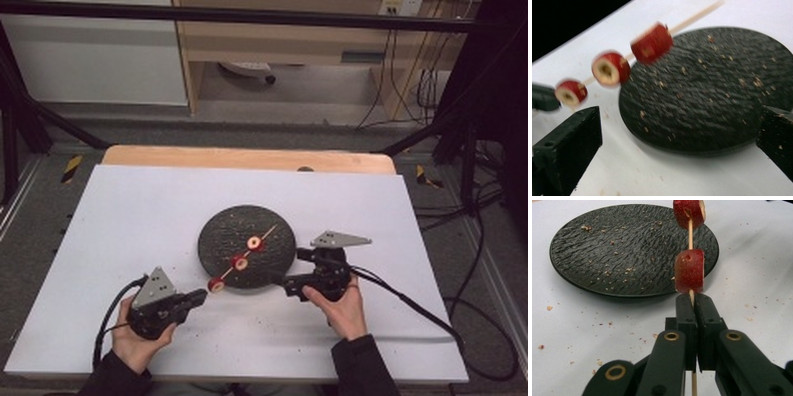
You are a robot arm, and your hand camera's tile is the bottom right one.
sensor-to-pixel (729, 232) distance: 30.0 centimetres.
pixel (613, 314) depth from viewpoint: 18.1 centimetres.
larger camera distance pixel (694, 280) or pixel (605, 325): Pixel (605, 325).
